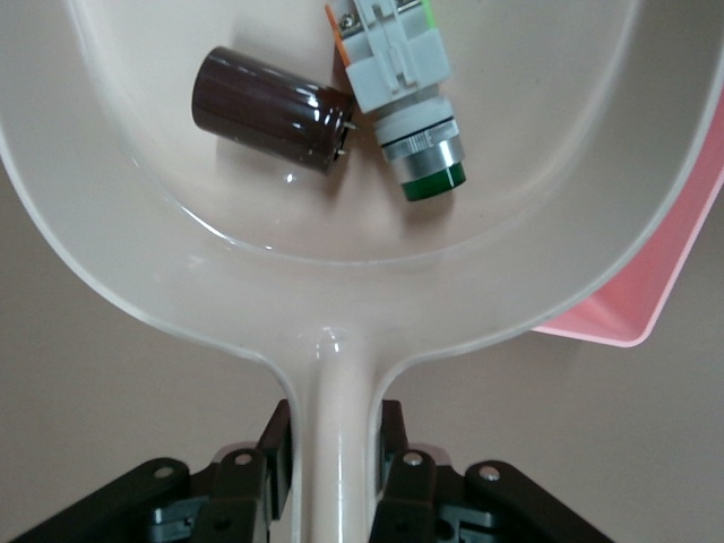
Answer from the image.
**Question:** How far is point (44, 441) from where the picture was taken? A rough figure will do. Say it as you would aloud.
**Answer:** Four hundred fifty-three millimetres.

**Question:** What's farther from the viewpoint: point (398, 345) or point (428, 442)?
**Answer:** Point (428, 442).

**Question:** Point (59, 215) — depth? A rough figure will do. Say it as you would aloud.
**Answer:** One hundred twenty-six millimetres.

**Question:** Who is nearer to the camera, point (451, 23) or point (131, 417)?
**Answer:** Point (451, 23).

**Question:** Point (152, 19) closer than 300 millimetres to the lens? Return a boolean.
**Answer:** True

